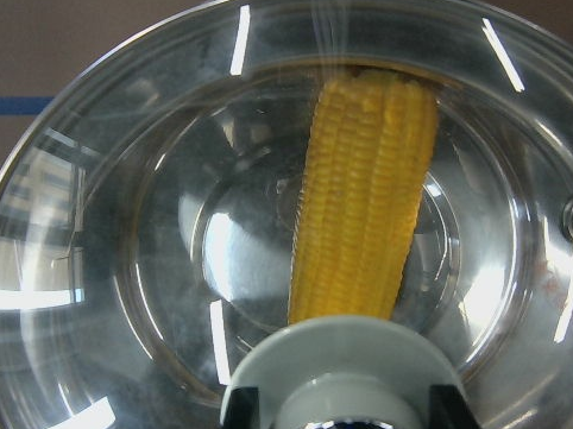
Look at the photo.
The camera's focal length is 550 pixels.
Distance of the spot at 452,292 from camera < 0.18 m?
Nope.
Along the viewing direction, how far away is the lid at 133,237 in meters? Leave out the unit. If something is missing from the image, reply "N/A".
0.238
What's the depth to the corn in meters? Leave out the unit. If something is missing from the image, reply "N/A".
0.213
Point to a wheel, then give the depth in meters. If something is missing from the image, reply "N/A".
N/A
